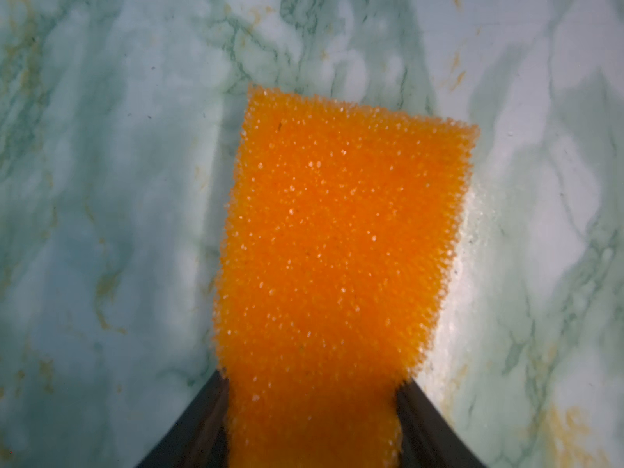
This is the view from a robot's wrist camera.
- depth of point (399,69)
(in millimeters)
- About 98 mm.
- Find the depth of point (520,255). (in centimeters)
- About 10.2 cm.
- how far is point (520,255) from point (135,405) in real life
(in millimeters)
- About 159 mm.
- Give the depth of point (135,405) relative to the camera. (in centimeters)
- About 10.7 cm.
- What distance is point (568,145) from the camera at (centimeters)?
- About 9.9 cm.
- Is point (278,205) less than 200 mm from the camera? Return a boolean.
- True
